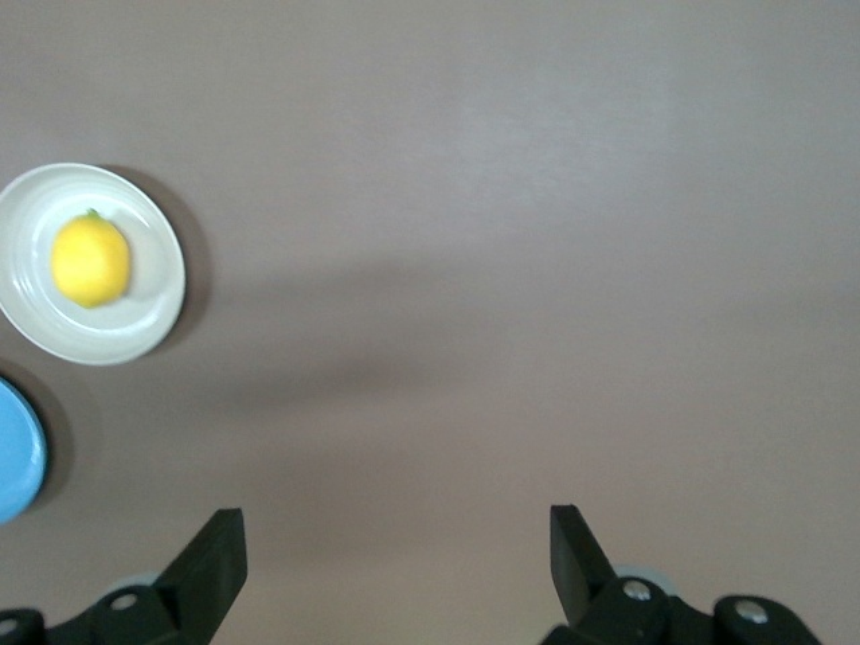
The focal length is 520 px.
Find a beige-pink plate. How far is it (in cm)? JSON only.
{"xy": [151, 312], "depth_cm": 52.7}
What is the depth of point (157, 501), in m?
0.589
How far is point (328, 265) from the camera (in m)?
0.527
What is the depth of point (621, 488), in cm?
56.8
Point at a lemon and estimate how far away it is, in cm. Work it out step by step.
Pixel: (90, 262)
Edges: (61, 292), (120, 233)
Apparent span = sqrt((120 - 61)^2 + (292 - 233)^2) = 83 px
Actual span ≈ 7.5 cm
Depth = focal length * actual span / apparent span = 520 * 7.5 / 83 = 47.0 cm
